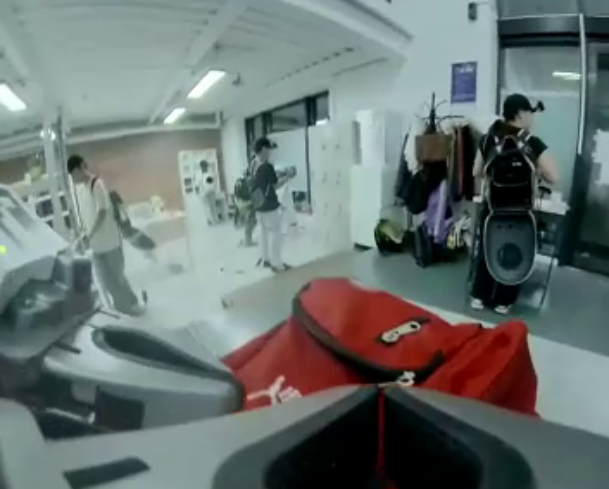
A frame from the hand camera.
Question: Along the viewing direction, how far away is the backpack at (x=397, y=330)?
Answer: around 0.26 meters

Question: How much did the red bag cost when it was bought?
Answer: I can't tell what the red bag cost from this picture.

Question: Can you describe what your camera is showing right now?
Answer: A red bag lies on a pale surface close to the gripper, with several people standing in a bright room behind it and a coat stand holding clothes near the wall.

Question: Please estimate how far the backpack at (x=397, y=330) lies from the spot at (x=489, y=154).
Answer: around 1.50 meters

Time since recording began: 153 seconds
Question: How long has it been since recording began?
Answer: It has been 153 seconds since recording began.

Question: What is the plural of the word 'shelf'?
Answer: Shelves

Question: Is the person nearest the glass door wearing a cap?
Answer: Yes, that person has a dark cap on.

